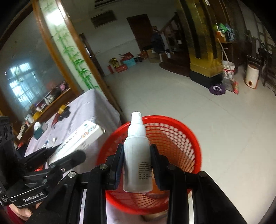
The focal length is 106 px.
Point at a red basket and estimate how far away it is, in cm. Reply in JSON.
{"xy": [181, 137], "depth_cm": 21.1}
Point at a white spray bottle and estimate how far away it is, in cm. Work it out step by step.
Position in the image: (137, 155)
Edge pixels: (124, 152), (150, 152)
Size in the image = 150 - 124 = 26 px
True size ≈ 2.8 cm
Distance from the camera = focal length * true size / size in the image = 106 * 2.8 / 26 = 11.4 cm
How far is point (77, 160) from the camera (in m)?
0.118
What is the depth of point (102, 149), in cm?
23.2
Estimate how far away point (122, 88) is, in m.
2.451
